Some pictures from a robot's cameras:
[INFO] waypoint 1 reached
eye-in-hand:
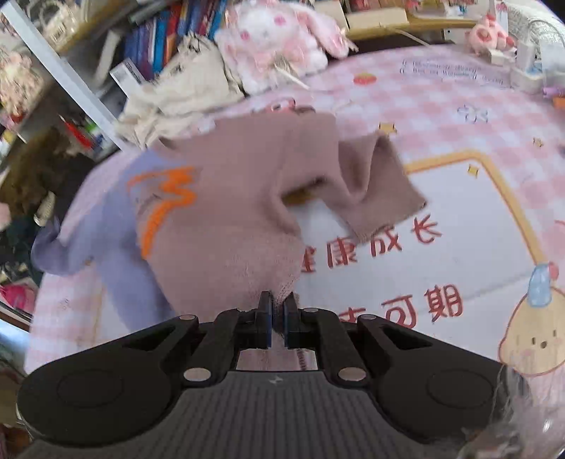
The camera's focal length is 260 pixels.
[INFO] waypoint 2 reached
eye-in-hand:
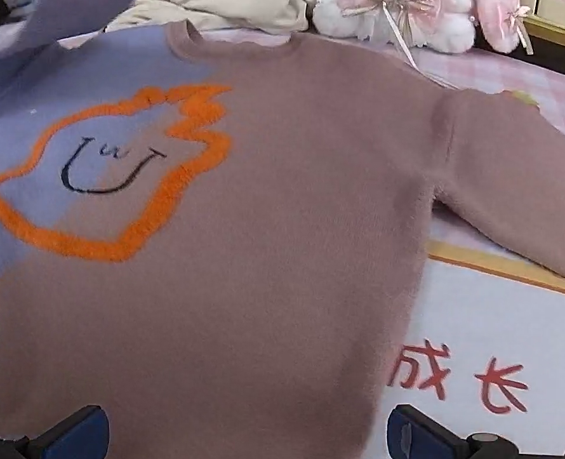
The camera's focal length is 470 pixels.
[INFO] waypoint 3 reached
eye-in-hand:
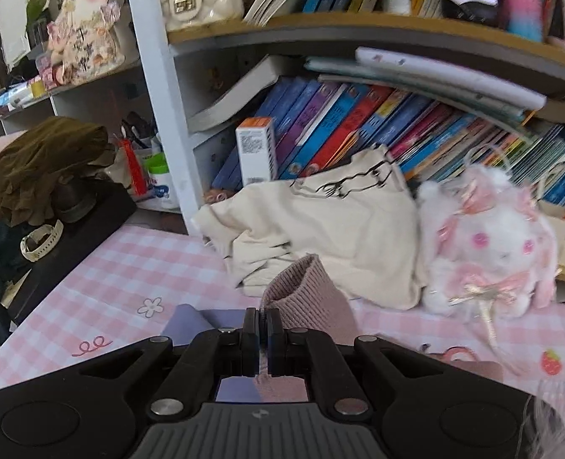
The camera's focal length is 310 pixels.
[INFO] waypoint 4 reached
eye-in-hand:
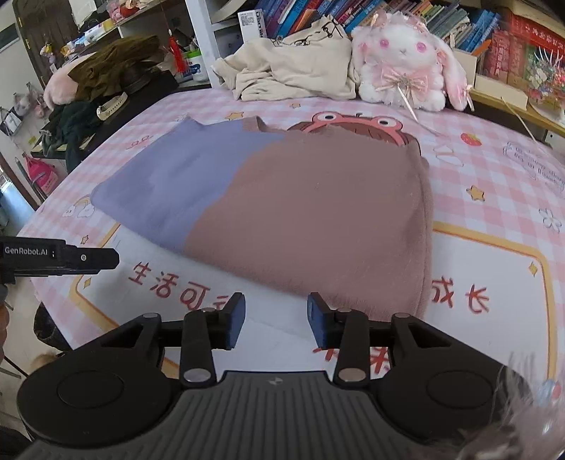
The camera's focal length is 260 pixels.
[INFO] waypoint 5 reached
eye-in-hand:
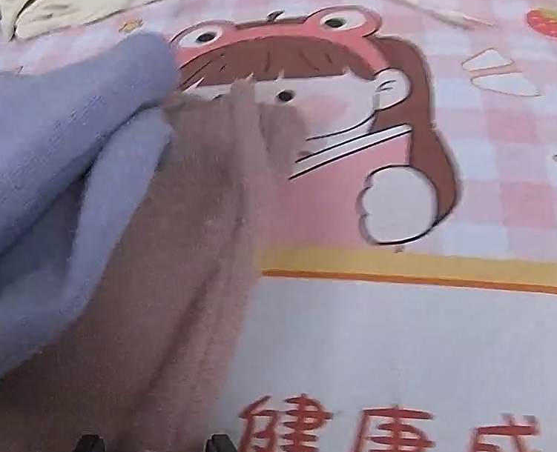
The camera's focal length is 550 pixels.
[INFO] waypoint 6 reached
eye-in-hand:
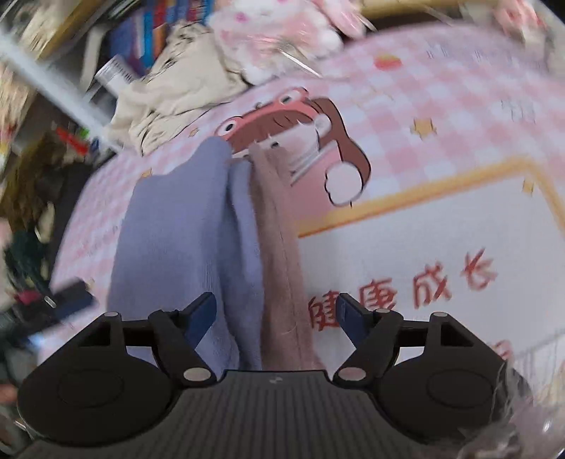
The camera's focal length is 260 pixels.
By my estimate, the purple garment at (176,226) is 7.1 in from the camera.
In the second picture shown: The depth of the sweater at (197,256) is 8.7 in.
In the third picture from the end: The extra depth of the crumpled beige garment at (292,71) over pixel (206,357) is 14.7 in.
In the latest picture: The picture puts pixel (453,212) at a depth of 6.3 in.
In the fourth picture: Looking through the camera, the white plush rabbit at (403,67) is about 12.6 in away.
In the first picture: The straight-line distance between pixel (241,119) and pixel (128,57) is 19.0 in.
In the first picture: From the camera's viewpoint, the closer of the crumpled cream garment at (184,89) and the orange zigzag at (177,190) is the orange zigzag.
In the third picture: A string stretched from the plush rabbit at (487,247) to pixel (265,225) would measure 10.8 in.
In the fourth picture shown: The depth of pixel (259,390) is 2.0 in.
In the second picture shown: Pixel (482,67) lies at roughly 16.0 in from the camera.
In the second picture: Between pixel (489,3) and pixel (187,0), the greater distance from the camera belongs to pixel (187,0).
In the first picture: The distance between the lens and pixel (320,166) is 8.0 in.
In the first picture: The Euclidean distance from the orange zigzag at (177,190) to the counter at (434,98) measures 12.9 in.
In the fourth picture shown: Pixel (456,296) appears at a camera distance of 6.9 in.
